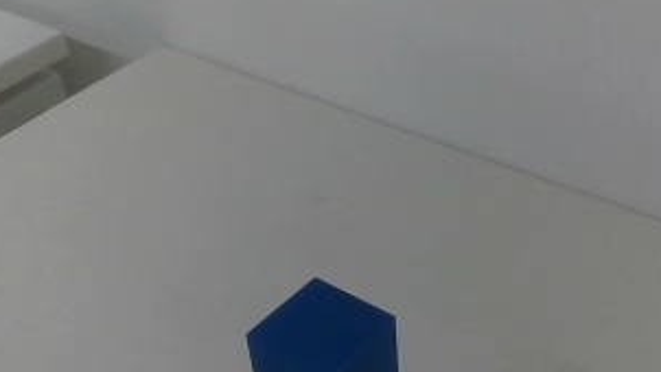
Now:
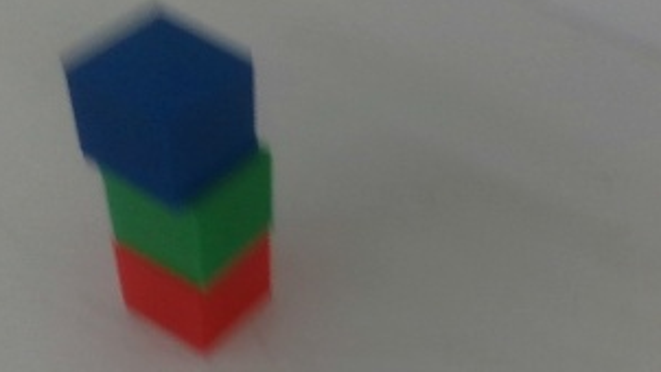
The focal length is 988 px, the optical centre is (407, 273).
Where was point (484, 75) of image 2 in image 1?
[595, 284]
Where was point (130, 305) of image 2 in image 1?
out of view
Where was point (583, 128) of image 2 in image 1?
out of view
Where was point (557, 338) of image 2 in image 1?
out of view
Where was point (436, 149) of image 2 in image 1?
[556, 359]
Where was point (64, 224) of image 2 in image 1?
out of view
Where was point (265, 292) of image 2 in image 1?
out of view
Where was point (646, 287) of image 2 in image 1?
out of view
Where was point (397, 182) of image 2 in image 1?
out of view
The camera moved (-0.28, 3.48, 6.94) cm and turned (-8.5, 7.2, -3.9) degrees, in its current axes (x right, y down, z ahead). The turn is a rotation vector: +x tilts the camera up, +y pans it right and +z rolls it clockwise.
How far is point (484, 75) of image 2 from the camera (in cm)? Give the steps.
Same point in image 1: (595, 284)
Lens distortion: small
With the camera's turn undone = (595, 284) rotated by (8.5, -7.2, 3.9) degrees = (473, 146)
Shift in y = 146 - 75 = 71 px
Pixels from centre = 146 - 273 = -127 px
Depth = (focal length * move down - pixels from centre * move ahead) / shift = (988 * 3.48 - (-127) * 6.94) / 71 = (3438.24 - (-881.38)) / 71 = 4319.62 / 71 = 60.8 cm
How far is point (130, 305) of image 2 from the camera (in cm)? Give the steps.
Same point in image 1: out of view, so can't triangulate
Estimated depth ~ 47.4 cm
